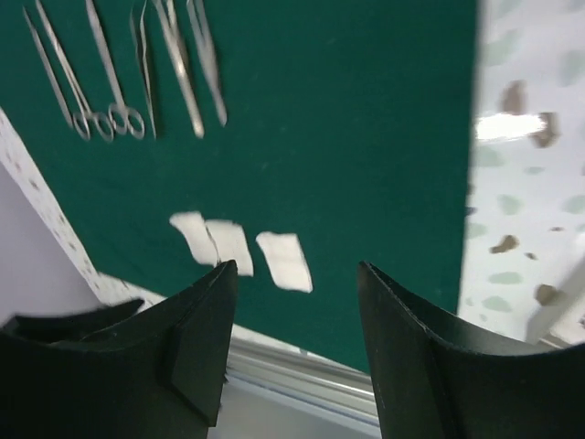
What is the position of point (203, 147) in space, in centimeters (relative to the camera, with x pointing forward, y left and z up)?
(33.7, 9.1, 7.3)

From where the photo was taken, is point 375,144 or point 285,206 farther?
point 285,206

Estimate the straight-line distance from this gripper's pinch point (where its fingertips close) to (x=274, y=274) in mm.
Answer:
240

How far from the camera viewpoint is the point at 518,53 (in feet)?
0.600

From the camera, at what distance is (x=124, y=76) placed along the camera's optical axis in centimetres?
33.8

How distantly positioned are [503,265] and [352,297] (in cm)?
13.8

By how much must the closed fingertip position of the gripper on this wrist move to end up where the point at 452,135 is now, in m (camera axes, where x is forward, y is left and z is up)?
(0.070, -0.095, 0.073)

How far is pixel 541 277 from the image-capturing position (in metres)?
0.241

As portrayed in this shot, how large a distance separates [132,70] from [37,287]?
59.5 cm

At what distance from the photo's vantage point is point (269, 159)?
30.5 centimetres

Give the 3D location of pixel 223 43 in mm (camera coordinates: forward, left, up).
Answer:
(266, 57, 135)

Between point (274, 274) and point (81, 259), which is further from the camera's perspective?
point (81, 259)

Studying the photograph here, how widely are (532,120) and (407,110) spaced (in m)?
0.069

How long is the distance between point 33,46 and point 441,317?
489 mm

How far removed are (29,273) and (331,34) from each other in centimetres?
75.6

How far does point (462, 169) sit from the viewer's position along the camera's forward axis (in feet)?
0.748

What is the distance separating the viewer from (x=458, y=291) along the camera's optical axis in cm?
27.9

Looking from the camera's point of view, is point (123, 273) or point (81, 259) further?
point (81, 259)

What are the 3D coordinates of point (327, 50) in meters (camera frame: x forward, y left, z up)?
(0.230, -0.018, 0.112)

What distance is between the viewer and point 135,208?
1.511 ft

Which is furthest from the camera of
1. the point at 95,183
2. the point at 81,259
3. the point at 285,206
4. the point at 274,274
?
the point at 81,259

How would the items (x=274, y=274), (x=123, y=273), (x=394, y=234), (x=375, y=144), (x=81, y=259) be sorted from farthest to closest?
(x=81, y=259), (x=123, y=273), (x=274, y=274), (x=394, y=234), (x=375, y=144)

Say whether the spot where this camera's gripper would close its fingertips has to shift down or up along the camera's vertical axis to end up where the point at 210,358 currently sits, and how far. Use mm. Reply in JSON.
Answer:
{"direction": "down", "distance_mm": 22}

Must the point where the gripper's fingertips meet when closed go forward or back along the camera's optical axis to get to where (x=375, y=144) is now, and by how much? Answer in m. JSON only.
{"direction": "forward", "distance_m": 0.099}

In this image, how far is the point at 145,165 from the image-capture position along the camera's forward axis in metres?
0.398

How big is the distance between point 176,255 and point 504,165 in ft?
1.281

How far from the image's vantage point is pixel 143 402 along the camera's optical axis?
6.3cm
